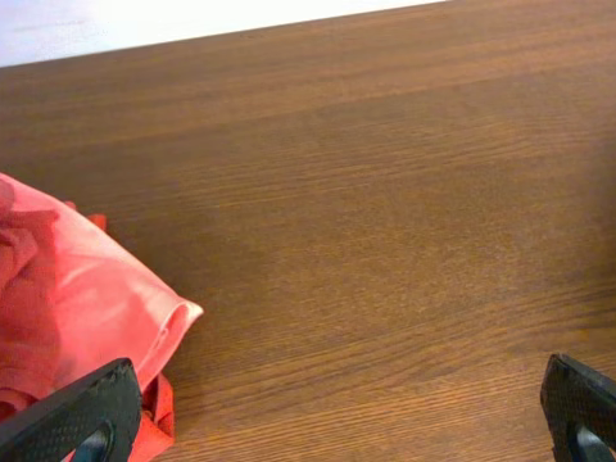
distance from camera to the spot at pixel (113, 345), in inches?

9.8 in

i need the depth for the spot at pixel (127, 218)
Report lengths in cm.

37.7 cm

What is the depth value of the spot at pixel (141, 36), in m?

0.495 m

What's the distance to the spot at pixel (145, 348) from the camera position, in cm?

24.5 cm

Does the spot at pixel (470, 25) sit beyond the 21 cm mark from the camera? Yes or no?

yes

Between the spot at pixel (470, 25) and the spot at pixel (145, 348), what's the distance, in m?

0.475 m

